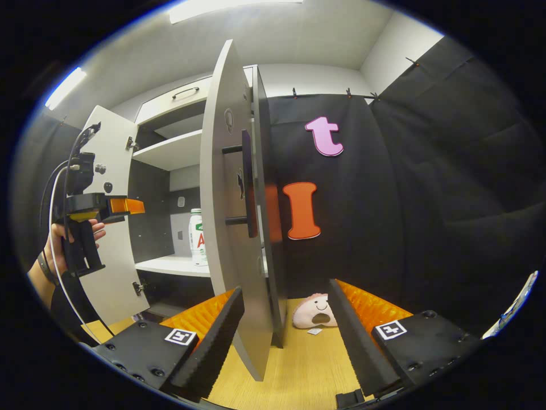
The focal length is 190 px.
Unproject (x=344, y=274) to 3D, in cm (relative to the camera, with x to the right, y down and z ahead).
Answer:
(35.5, 39.4, 79.8)

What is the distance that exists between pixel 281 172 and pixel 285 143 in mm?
175

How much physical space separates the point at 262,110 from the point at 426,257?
38.42 inches

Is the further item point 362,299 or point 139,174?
point 139,174

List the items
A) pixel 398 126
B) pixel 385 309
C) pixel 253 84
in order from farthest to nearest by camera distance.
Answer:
pixel 398 126, pixel 253 84, pixel 385 309

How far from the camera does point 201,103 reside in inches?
20.03

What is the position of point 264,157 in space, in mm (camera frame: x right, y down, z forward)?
(-22, -131, 429)

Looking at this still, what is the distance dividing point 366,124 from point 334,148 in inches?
11.46

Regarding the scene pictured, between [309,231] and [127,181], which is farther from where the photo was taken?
[309,231]

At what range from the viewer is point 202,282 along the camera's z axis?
734mm

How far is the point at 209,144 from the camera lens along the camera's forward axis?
0.634 feet

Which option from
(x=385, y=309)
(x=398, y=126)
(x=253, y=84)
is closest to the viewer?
(x=385, y=309)

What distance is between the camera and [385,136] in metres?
0.813

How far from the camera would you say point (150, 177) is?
64.1cm

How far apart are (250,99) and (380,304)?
1.850 feet

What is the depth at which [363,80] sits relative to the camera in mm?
1295

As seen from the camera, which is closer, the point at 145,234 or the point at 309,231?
the point at 145,234

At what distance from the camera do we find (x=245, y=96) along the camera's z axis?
382 millimetres

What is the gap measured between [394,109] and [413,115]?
0.152 m

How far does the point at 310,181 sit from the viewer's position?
834 mm

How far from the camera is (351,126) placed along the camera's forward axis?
83.5 cm

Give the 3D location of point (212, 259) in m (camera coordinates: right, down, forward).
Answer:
(-0.066, 0.068, 0.183)

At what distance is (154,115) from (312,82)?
1.462 meters
